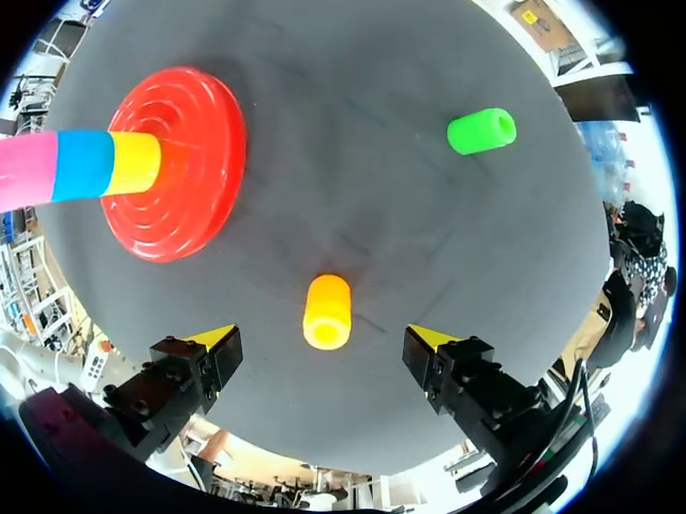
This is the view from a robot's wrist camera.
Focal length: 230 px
The point at (474, 276) or the point at (431, 100): which one is nearer the camera? Answer in a sentence.
Checking the point at (474, 276) against the point at (431, 100), the one with less depth is the point at (431, 100).
Between the point at (403, 371) and the point at (520, 237), which is further from where the shot was taken? Answer in a sentence.
Of the point at (520, 237) and the point at (403, 371), the one with the larger depth is the point at (403, 371).
How far away from the viewer does the point at (291, 192) sit? Tell me briefly.
The scene depth at the point at (291, 192) is 155 millimeters.
Give me the depth of the point at (295, 244). Answer in a sentence.
From where the picture was taken, the point at (295, 244) is about 166 millimeters away.
i need the depth for the point at (372, 93)
Tell me briefly.
The depth of the point at (372, 93) is 131 millimeters.
